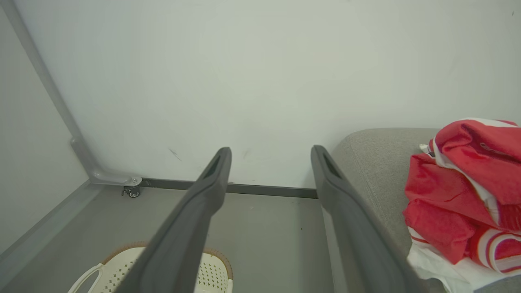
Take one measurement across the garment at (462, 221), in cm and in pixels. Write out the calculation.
Physical span ≈ 15.9 cm
Edge pixels: (462, 120), (462, 279)
Span in the image = 279 - 120 = 159 px
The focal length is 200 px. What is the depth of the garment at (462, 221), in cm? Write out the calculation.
Depth = focal length * physical span / span in the image = 200 * 15.9 / 159 = 20.0 cm
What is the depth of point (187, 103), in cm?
59.8
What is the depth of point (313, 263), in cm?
56.9
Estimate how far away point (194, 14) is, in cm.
46.0
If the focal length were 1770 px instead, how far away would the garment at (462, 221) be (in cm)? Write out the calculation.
Depth = focal length * physical span / span in the image = 1770 * 15.9 / 159 = 177.0 cm
